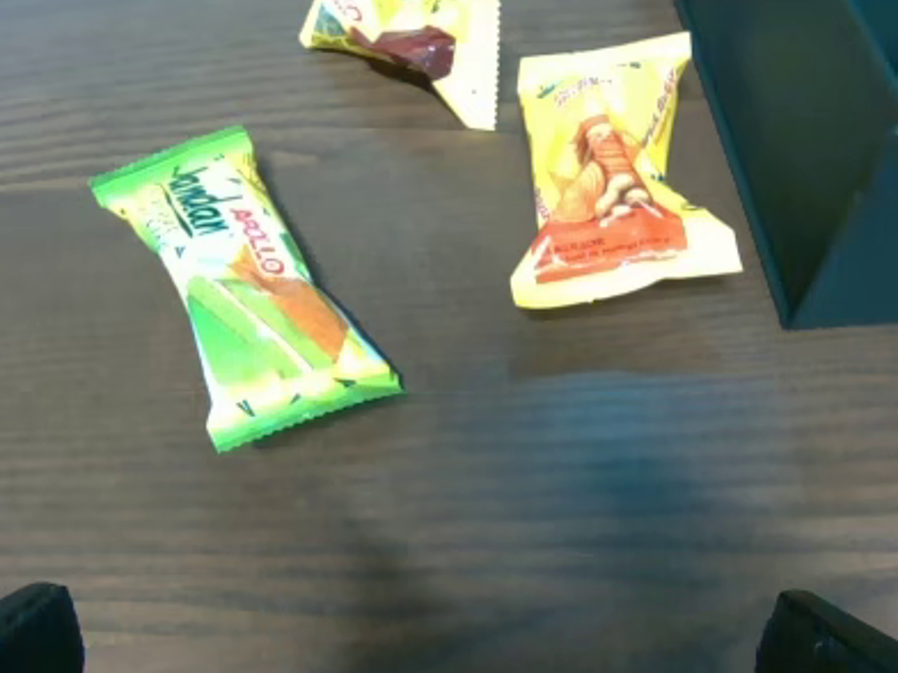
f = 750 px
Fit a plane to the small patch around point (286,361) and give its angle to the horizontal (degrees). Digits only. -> 15
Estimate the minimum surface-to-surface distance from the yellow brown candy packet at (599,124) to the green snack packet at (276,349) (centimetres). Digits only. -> 4.2
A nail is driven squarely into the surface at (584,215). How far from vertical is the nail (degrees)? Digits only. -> 20
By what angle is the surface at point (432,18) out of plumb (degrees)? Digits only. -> 72
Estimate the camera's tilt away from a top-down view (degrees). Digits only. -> 35
